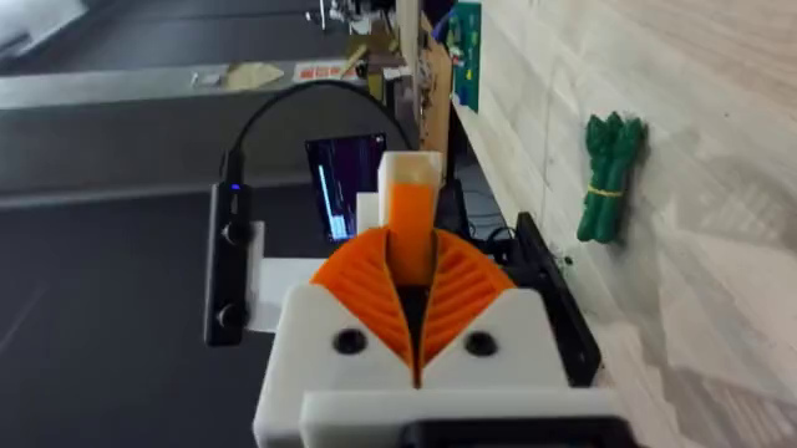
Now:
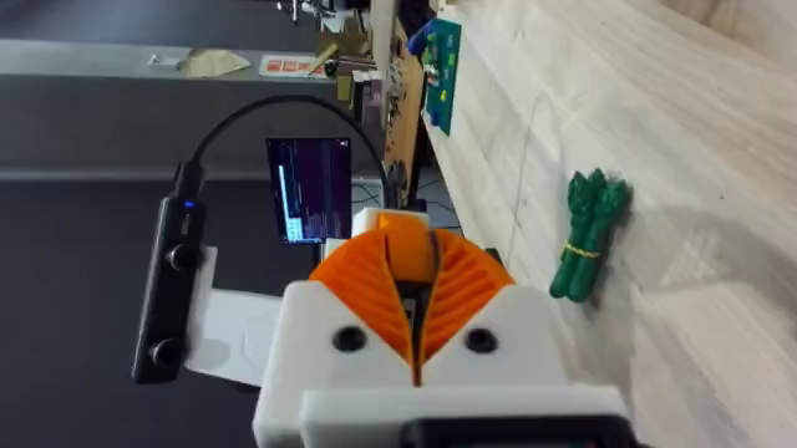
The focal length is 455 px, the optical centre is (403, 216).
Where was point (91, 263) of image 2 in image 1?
[154, 274]
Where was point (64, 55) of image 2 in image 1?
[115, 82]
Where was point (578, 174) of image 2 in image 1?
[594, 117]
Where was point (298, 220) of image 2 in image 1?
[340, 218]
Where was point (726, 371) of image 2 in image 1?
[743, 279]
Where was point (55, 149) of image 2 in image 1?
[114, 171]
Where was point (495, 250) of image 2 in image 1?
[527, 213]
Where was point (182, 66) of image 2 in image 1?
[222, 82]
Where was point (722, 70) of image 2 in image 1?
out of view
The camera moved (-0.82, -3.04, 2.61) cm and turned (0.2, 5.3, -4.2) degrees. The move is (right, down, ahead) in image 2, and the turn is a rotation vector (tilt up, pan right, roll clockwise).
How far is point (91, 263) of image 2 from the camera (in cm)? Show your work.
Match in image 1: (154, 274)
Lens distortion: small
Without the rotation = (154, 274) rotated by (-0.2, -5.3, 4.2) degrees = (92, 258)
Disparity in y = 258 - 263 = -5 px, too small to triangulate
Depth by eye: about 291.7 cm
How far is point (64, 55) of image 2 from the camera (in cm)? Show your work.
Match in image 1: (115, 82)
Lens distortion: small
Without the rotation = (115, 82) rotated by (-0.2, -5.3, 4.2) degrees = (64, 51)
Disparity in y = 51 - 55 = -4 px, too small to triangulate
Depth by eye: about 327.6 cm
